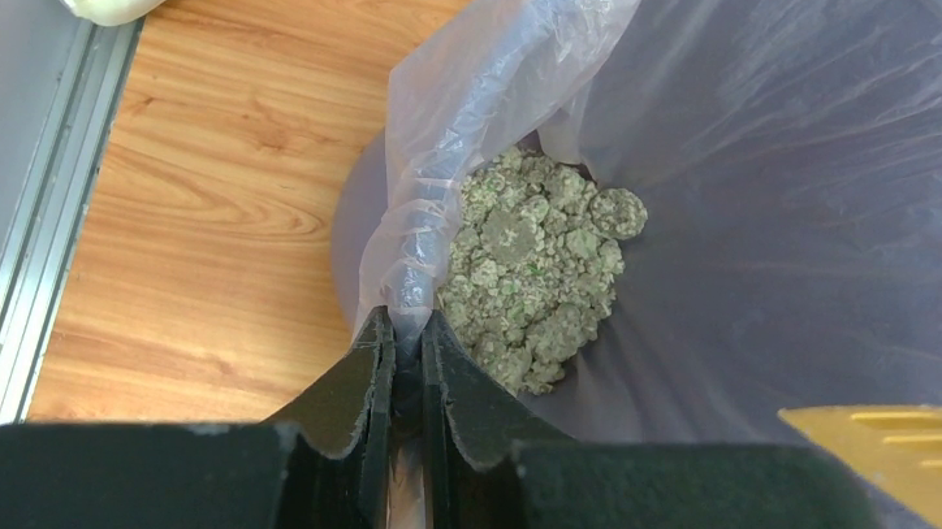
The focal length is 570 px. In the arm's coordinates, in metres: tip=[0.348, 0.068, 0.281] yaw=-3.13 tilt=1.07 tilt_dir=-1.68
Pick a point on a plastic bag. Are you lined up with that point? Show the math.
Plastic bag: pixel (763, 111)
Where the gripper would land if lowered vertically: (329, 339)
Gap right in the image ~ 0.205 m
Gap up in the image ~ 0.118 m
Image right, in the arm's axes = (cos(yaw), sin(yaw)) = (cos(-3.13), sin(-3.13)) = (-1.000, -0.012)
Image up, in the arm's axes = (-sin(yaw), cos(yaw)) = (0.012, -1.000)
Move = gap right * image right + gap up * image up = 0.205 * (-1.000, -0.012) + 0.118 * (0.012, -1.000) = (-0.204, -0.120) m
Goal = tip + move = (0.348, 0.068) + (-0.204, -0.120) = (0.144, -0.052) m
Distance to move = sqrt((-0.204)**2 + (-0.120)**2) = 0.237 m
Lined up (within 0.02 m)? 0.237 >= 0.02, so no
